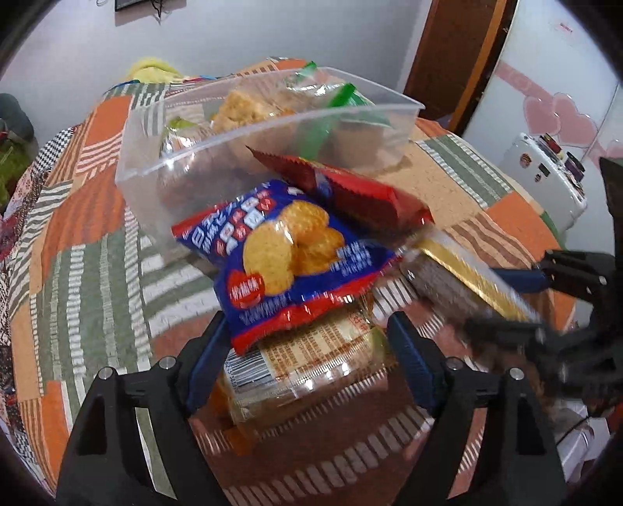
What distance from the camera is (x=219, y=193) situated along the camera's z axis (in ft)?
0.461

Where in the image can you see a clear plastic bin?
[163,171]

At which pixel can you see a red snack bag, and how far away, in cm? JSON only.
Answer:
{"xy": [350, 187], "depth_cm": 9.5}

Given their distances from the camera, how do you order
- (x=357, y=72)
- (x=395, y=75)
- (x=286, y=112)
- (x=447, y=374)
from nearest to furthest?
(x=447, y=374) → (x=286, y=112) → (x=357, y=72) → (x=395, y=75)

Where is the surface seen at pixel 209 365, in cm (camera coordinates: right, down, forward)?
(-3.9, 4.3, 7.7)

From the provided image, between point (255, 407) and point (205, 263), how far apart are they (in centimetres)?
9.7

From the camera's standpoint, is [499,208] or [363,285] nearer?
[363,285]

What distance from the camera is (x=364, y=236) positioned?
0.347ft

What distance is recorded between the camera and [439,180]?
0.231m

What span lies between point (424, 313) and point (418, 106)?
7.37 inches

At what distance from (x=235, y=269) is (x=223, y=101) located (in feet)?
0.730

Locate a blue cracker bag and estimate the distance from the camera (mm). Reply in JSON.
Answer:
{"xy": [288, 256], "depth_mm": 93}

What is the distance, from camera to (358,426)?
0.091 m

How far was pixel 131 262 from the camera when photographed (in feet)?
0.496

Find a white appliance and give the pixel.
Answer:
(545, 171)

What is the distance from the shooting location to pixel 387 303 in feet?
0.447

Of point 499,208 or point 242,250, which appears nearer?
point 242,250

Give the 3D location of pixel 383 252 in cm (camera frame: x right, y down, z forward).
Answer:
(3.2, 0.0, 10.6)

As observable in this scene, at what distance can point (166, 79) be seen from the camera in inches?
19.47

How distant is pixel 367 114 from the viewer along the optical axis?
0.518 ft

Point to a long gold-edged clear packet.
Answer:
(467, 276)

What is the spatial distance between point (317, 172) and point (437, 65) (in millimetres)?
2237
